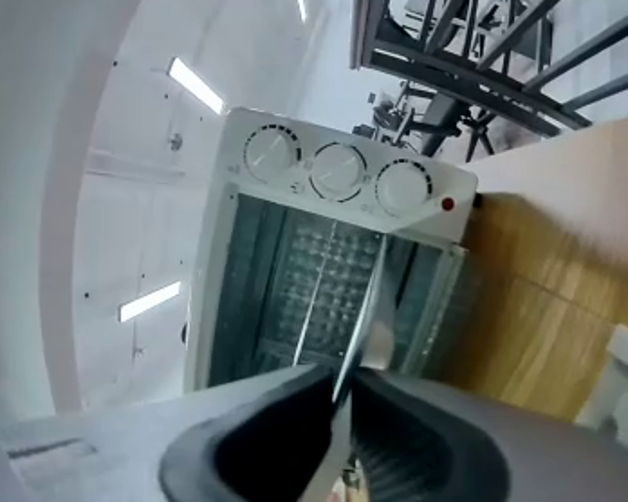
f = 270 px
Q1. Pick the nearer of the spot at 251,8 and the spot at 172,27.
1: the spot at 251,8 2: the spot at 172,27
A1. 2

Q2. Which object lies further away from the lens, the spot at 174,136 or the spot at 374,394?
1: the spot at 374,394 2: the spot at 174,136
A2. 2

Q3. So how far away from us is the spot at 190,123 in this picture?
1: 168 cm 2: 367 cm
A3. 2

